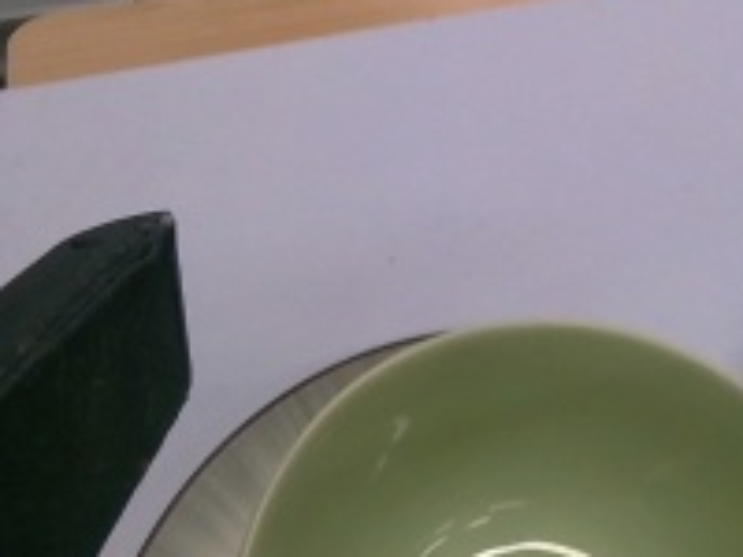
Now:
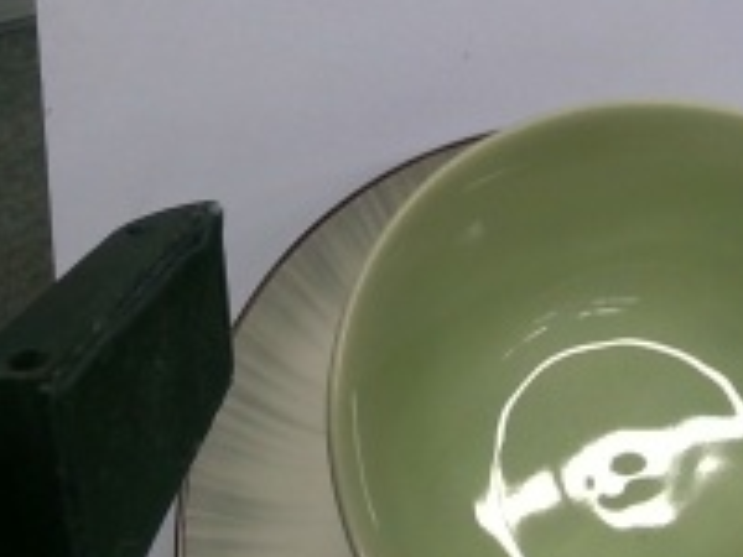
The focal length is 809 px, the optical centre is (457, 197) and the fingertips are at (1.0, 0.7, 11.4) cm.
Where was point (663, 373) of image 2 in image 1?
out of view
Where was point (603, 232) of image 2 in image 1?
[505, 439]
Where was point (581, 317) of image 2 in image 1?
[489, 520]
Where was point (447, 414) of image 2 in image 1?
out of view
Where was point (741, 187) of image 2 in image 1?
[628, 399]
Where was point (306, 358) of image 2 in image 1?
out of view
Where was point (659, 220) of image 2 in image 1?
[556, 428]
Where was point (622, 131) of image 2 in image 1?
[526, 348]
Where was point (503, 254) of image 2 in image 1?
[414, 458]
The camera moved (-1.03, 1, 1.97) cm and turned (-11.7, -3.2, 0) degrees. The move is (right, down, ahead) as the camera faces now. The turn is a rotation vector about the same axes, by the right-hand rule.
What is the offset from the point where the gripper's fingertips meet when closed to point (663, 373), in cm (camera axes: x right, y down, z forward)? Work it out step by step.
In image 1: out of view, so can't triangulate
Estimated depth ~ 19.7 cm
Right of the camera = (x - centre x) * depth / focal length = (663 - 457) * 19.7 / 809 = 5.0 cm
Down from the camera = (y - centre y) * depth / focal length = (373 - 197) * 19.7 / 809 = 4.3 cm
Offset = (right, down, depth) - fingertips = (5.0, 4.3, 19.7) - (1.0, 0.7, 11.4) = (4.0, 3.6, 8.3) cm
Would the fingertips close on that exact spot? no
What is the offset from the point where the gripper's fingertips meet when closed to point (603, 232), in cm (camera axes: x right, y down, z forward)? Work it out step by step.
In image 1: (505, 439)
Lens distortion: small
Without the rotation = (505, 439) rotated by (11.7, 3.2, 0) degrees = (548, 268)
Parallax in x = 548 - 603 = -55 px
Pixels from centre = 548 - 457 = 91 px
Depth = (focal length * move right - pixels from centre * move ahead) / parallax = (809 * (-1.03) - 91 * 1.97) / (-55) = (-833.27 - 179.27) / (-55) = -1012.54 / (-55) = 18.4 cm
Right of the camera = (x - centre x) * depth / focal length = (603 - 457) * 18.4 / 809 = 3.3 cm
Down from the camera = (y - centre y) * depth / focal length = (232 - 197) * 18.4 / 809 = 0.8 cm
Offset = (right, down, depth) - fingertips = (3.3, 0.8, 18.4) - (1.0, 0.7, 11.4) = (2.3, 0.1, 7.0) cm
Would the fingertips close on that exact spot? no
